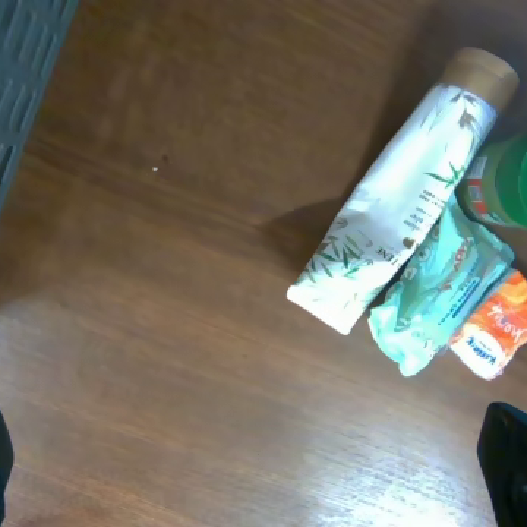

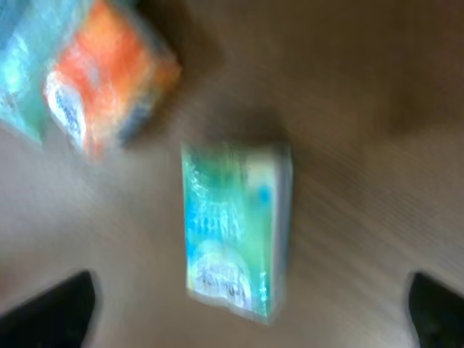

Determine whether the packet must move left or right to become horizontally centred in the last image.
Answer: right
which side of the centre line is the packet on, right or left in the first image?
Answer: right
